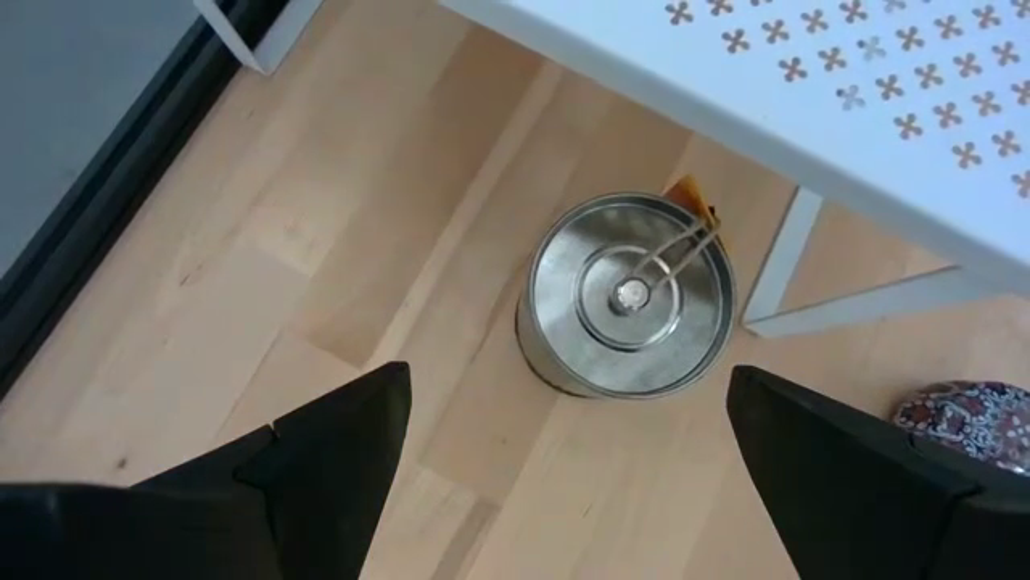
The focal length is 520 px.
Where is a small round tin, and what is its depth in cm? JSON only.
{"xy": [623, 335], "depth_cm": 19.3}
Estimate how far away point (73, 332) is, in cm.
26.2
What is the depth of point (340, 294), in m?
0.274
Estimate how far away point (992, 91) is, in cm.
13.6
